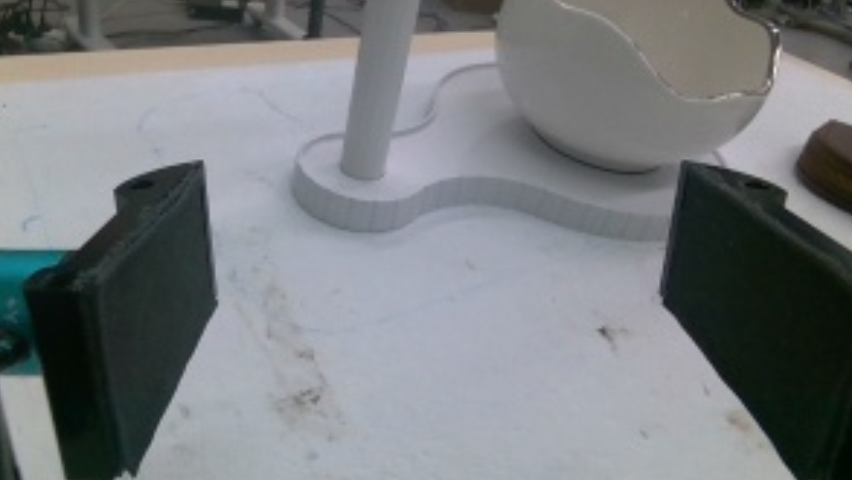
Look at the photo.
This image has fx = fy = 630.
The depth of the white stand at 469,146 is 31.6 centimeters.
